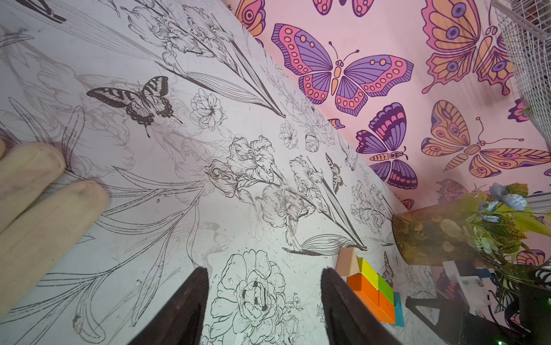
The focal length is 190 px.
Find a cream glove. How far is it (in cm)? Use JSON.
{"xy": [41, 230], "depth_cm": 13.9}
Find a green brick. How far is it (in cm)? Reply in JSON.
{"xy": [385, 289], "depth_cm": 38.3}
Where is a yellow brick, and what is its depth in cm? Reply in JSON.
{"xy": [366, 270], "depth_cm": 36.4}
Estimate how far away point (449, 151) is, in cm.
57.3
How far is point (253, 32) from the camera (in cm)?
45.8
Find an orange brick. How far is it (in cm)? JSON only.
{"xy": [385, 306], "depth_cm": 36.3}
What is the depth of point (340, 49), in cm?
44.4
